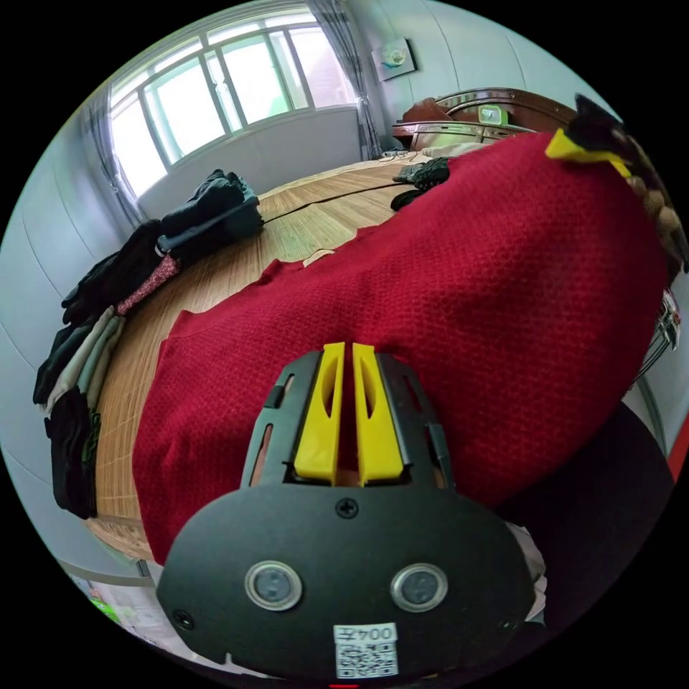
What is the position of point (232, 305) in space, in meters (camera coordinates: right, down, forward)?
(-0.211, -0.083, 0.331)

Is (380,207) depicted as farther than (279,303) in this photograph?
Yes

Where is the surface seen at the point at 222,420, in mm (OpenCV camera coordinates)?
(-124, 69, 170)

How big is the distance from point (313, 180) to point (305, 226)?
109.0 cm

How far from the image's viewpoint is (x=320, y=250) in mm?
402

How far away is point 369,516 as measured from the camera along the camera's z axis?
0.149ft

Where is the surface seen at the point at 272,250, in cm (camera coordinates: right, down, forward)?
(-21.1, -28.2, 50.5)

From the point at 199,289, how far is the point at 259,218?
0.368 meters

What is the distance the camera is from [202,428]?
0.554 feet

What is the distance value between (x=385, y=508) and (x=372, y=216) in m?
0.652

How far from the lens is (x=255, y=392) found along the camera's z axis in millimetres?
184

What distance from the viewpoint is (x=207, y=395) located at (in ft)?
0.655

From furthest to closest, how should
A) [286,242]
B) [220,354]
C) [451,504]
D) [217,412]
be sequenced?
[286,242] > [220,354] > [217,412] > [451,504]

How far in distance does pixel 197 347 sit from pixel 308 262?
25.7 cm

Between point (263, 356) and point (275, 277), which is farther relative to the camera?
point (275, 277)

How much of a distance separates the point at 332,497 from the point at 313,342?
0.165 m

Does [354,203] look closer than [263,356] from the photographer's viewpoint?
No

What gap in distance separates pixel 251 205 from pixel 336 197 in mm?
361

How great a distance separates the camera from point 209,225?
54.6cm

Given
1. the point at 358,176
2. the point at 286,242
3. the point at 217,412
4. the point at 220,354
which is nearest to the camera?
the point at 217,412

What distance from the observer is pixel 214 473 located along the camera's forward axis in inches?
5.81

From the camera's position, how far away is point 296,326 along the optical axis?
222 millimetres

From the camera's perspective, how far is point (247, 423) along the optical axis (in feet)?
0.539
